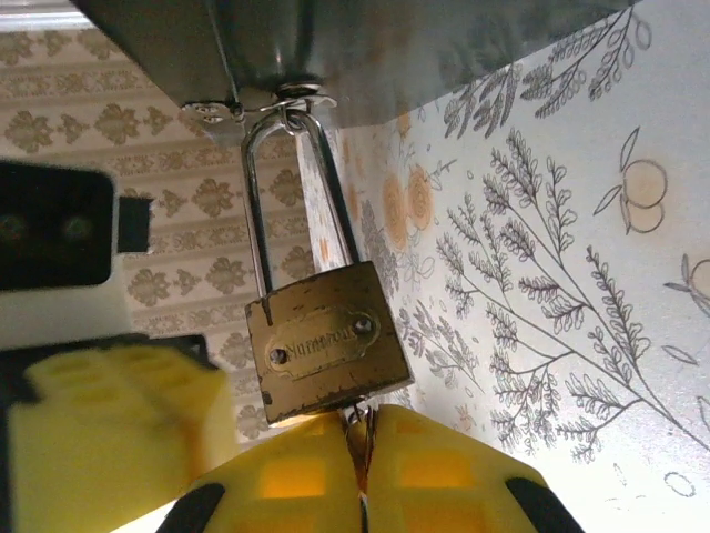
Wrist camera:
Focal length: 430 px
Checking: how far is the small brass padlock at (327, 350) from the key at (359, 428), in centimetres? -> 1.6
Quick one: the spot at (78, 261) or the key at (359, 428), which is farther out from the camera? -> spot at (78, 261)
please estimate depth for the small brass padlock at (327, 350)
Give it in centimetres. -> 8.8
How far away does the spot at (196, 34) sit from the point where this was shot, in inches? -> 2.8
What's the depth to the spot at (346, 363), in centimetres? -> 8.6
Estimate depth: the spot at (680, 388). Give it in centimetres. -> 7.9
